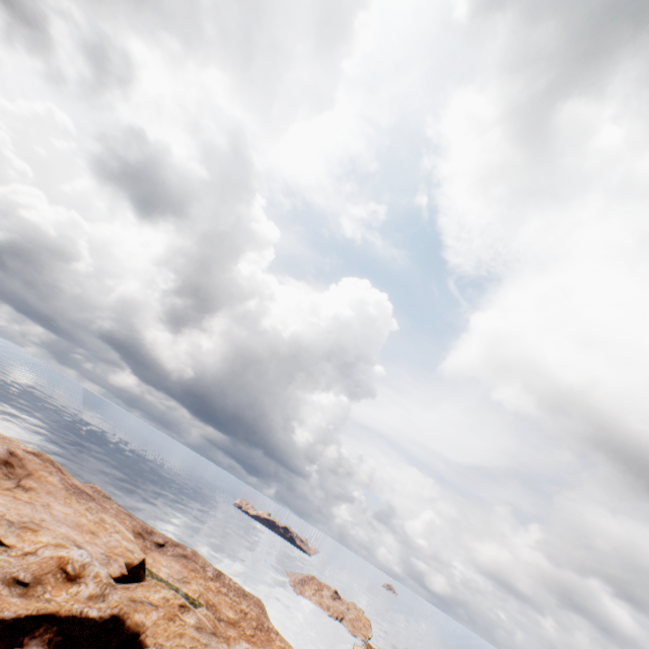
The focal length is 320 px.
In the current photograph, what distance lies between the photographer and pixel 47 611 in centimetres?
1672

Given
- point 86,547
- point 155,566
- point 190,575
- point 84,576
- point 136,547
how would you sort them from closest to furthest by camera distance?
point 84,576 → point 86,547 → point 136,547 → point 155,566 → point 190,575

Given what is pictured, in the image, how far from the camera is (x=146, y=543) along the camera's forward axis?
125 feet

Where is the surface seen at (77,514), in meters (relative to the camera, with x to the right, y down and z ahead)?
(-22.10, 17.02, 29.05)

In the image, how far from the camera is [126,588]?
23.2m

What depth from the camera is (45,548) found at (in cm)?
2189

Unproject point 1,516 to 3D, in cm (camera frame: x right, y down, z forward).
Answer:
(-2179, 1296, 2189)

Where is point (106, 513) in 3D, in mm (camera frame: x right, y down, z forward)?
(-22853, 19870, 34094)

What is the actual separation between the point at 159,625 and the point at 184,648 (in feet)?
7.19

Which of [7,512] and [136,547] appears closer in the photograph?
[7,512]

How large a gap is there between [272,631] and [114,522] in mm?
24385

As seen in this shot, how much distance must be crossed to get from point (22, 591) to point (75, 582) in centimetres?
287

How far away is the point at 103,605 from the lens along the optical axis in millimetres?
19234

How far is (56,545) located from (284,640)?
107ft

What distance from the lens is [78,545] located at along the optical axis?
2503 cm

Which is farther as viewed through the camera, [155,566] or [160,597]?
[155,566]

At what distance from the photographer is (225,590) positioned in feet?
135

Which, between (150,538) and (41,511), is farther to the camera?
(150,538)

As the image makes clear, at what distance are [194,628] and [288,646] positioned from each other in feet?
84.0

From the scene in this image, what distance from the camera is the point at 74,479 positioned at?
35031 millimetres

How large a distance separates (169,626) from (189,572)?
70.9ft

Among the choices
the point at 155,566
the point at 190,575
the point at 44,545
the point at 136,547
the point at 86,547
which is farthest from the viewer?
the point at 190,575

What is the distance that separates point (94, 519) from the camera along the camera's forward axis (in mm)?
30766
